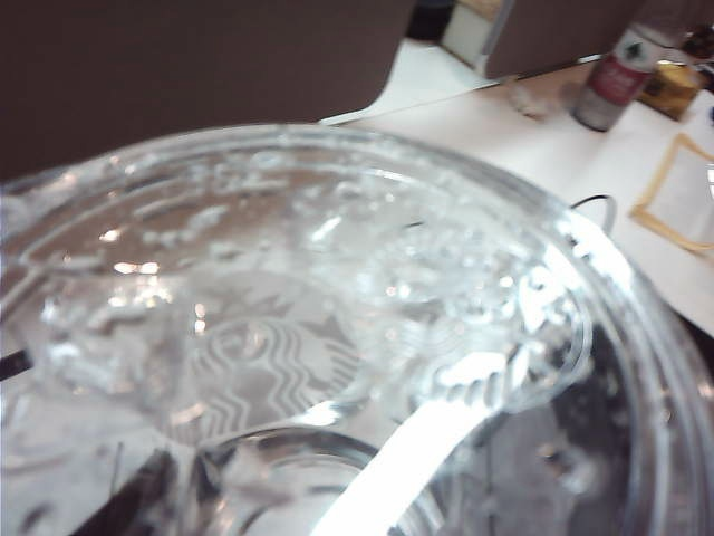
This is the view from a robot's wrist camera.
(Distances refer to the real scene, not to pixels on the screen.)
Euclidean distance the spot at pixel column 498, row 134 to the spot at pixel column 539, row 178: 3.7 in
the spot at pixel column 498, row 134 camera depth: 26.5 in
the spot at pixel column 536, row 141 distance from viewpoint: 27.0 in
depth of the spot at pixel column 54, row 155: 14.4 in
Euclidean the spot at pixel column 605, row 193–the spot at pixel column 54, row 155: 23.1 in
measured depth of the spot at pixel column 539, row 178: 24.4 in
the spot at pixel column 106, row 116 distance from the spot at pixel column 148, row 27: 2.9 in
